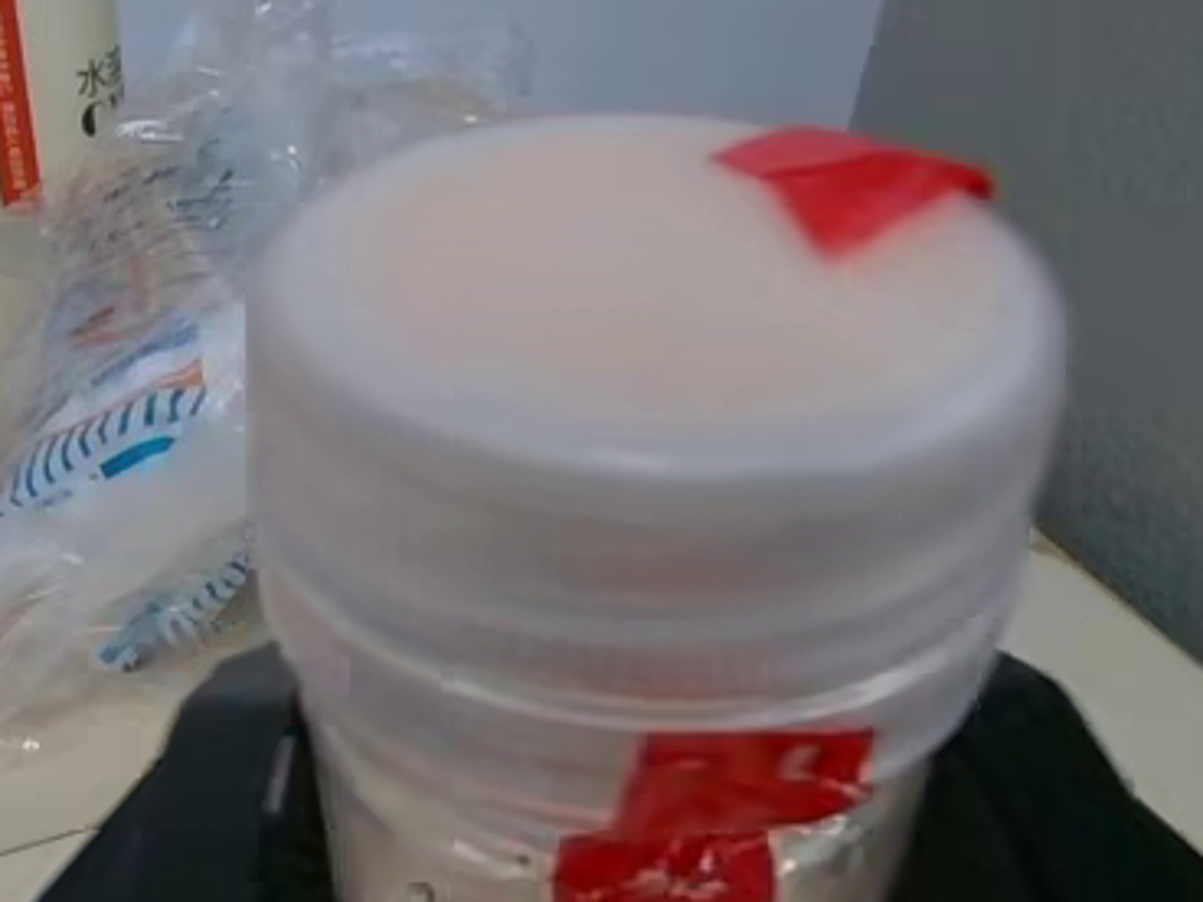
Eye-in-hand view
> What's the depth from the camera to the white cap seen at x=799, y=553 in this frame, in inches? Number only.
2.1
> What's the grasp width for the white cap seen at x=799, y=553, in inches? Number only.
1.4
